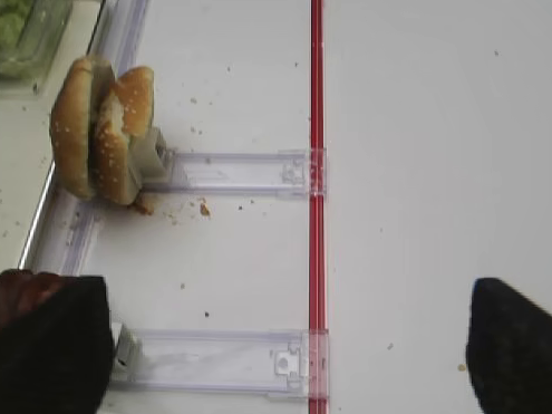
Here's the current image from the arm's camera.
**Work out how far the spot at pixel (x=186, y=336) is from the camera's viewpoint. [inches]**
Approximately 13.5 inches

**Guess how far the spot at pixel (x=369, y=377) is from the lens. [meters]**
Approximately 0.328 meters

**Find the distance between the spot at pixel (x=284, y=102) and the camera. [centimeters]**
Approximately 43.7 centimeters

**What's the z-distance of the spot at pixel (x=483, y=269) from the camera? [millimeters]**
Approximately 359 millimeters

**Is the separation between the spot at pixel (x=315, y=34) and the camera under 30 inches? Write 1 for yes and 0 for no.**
1

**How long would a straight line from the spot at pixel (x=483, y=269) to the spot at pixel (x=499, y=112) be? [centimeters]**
Approximately 13.9 centimeters

